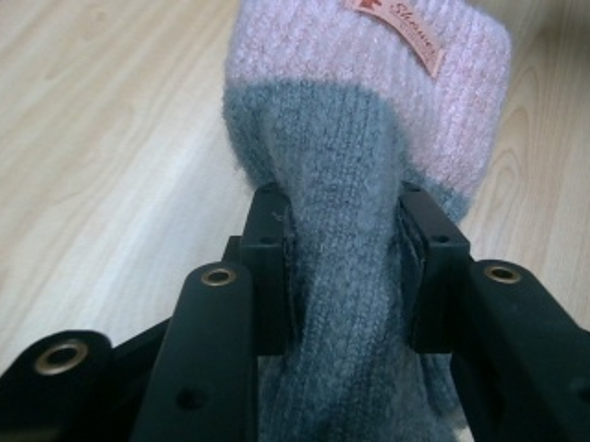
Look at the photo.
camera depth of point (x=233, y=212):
0.236 meters
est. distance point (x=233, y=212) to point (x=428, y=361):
0.163 meters
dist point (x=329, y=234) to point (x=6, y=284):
0.211 meters
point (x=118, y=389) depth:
0.064 meters
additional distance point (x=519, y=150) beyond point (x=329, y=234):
0.164 meters
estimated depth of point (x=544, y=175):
0.246 meters
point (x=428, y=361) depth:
0.092 meters
